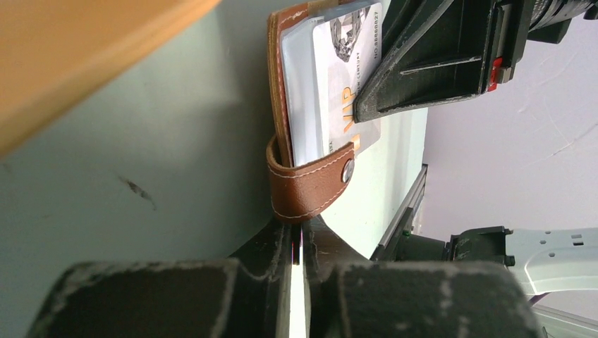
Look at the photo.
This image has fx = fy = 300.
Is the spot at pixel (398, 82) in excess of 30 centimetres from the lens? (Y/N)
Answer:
N
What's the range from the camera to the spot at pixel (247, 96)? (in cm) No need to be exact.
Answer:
12 centimetres, roughly.
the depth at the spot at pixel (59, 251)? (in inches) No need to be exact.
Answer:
It's roughly 3 inches from the lens.
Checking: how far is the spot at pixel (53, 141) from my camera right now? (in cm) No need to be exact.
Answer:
I'd estimate 6 centimetres.
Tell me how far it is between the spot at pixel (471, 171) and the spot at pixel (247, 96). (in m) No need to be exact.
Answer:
Close to 0.67 metres.
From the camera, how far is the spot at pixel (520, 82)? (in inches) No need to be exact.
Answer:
About 22 inches from the camera.
